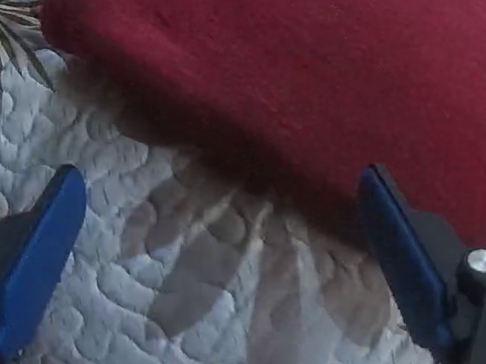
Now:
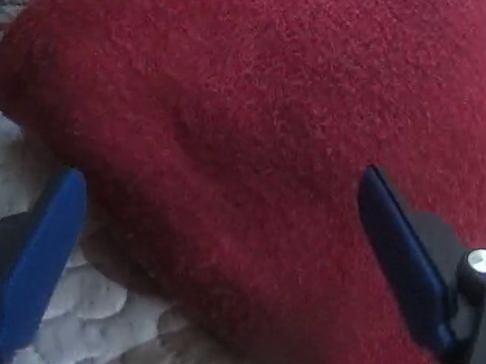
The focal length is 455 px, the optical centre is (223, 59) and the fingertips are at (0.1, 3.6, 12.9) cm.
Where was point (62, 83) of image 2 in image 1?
[84, 26]
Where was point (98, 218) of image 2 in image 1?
[124, 102]
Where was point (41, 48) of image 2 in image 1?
[63, 9]
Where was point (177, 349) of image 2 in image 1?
[188, 181]
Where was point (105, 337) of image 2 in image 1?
[136, 183]
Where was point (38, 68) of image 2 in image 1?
[65, 21]
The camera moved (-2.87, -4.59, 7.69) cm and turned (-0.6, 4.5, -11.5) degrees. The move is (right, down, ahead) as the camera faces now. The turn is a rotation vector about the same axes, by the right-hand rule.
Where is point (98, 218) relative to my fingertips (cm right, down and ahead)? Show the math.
In image 1: (124, 102)
Lens distortion: too large to triangulate
Depth by eye: about 13.5 cm
Right of the camera: about -4.0 cm
Down from the camera: about 5.1 cm
Offset = (right, down, depth) - fingertips = (-4.0, 5.1, 13.5) - (0.1, 3.6, 12.9) = (-4.1, 1.5, 0.6) cm
Would closing now pinch that exact spot? maybe
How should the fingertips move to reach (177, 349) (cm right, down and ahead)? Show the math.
In image 1: (188, 181)
Lens distortion: too large to triangulate
Depth by eye: about 12.7 cm
Right of the camera: about -1.5 cm
Down from the camera: about 9.6 cm
Offset = (right, down, depth) - fingertips = (-1.5, 9.6, 12.7) - (0.1, 3.6, 12.9) = (-1.6, 6.0, -0.2) cm
Would closing now pinch that exact spot? no
